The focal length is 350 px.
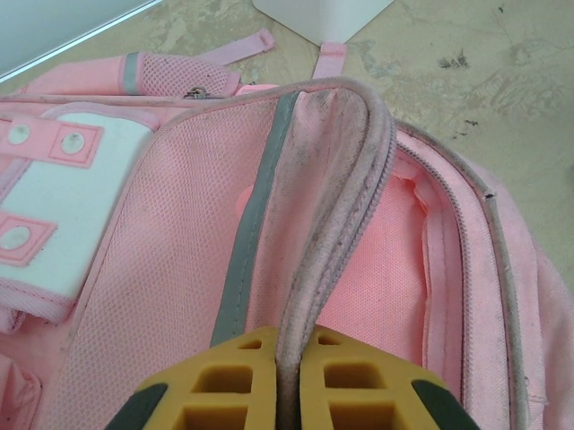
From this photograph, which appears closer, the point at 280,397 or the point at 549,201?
the point at 280,397

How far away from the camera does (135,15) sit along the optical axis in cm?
38.7

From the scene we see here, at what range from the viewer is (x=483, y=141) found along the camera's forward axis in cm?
31.0

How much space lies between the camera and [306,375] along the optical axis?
0.217 feet

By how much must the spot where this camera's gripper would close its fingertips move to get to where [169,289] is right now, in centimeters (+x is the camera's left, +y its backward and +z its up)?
(5.9, -8.2, -0.3)

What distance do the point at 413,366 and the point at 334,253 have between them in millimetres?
30

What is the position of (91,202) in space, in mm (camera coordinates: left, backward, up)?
(118, -215, 8)

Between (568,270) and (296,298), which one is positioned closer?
(296,298)

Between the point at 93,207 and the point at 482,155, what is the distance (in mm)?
307

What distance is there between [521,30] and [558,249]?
242 millimetres

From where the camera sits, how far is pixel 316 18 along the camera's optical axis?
0.333 meters

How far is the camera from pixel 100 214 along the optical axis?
0.212m

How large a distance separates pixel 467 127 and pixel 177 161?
0.260m

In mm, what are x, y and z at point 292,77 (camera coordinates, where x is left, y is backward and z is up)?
(-9, -345, 135)

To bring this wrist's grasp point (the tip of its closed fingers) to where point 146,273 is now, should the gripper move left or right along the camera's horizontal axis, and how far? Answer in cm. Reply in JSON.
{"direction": "left", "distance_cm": 7.1}

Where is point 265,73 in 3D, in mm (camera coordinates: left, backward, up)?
(18, -347, 140)

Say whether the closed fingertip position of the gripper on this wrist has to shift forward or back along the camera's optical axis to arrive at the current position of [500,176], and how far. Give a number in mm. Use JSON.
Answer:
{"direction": "forward", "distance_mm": 202}

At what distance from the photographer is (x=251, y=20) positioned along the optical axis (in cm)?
37.9

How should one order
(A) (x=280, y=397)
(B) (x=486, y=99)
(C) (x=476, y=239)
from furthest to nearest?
(B) (x=486, y=99), (C) (x=476, y=239), (A) (x=280, y=397)

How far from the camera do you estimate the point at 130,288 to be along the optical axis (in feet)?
0.568

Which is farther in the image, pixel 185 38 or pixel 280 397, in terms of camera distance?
pixel 185 38

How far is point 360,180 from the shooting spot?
87 millimetres

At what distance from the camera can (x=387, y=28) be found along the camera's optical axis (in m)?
0.370

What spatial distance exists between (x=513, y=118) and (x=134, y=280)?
0.342 m

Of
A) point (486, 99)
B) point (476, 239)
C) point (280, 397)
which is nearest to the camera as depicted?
point (280, 397)

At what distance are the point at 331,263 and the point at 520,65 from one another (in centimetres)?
37.7

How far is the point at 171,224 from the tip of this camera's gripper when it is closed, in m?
0.117
